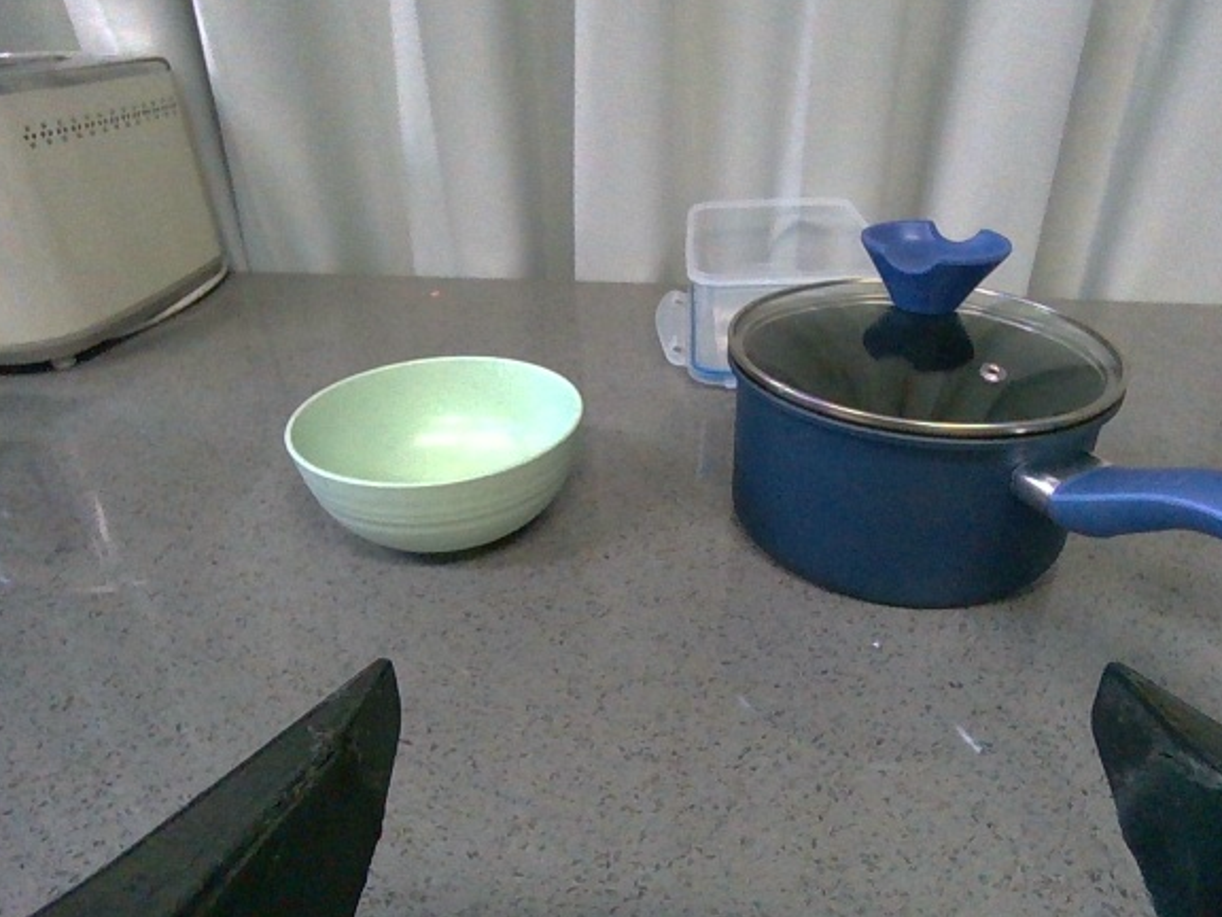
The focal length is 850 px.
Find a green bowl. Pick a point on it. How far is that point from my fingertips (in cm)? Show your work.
Where the fingertips would meet: at (726, 683), depth ≈ 10.0 cm
Green bowl: at (435, 453), depth ≈ 44.8 cm
Forward = object depth - fingertip depth = 44.8 - 10.0 = 34.8 cm
Right of the fingertips ≈ -12.7 cm
Down from the fingertips ≈ -4.4 cm
Distance = √(forward² + right² + down²) = √(34.8² + (-12.7)² + (-4.4)²) = 37.3 cm
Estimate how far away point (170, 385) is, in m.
0.56
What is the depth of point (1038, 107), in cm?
64.3
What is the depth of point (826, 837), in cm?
26.3
